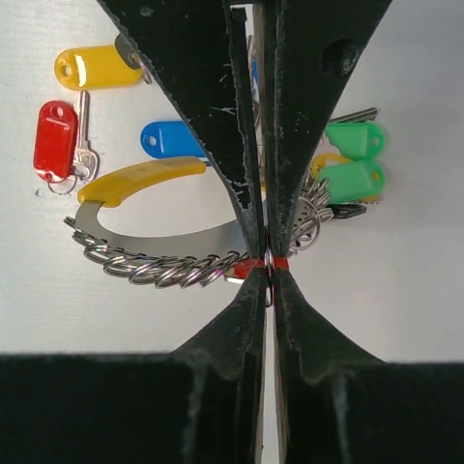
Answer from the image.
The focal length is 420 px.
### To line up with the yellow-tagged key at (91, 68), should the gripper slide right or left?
left

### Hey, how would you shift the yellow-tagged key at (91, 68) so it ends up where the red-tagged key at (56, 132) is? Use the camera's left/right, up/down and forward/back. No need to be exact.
left: 0.03 meters, down: 0.03 meters, forward: 0.01 meters

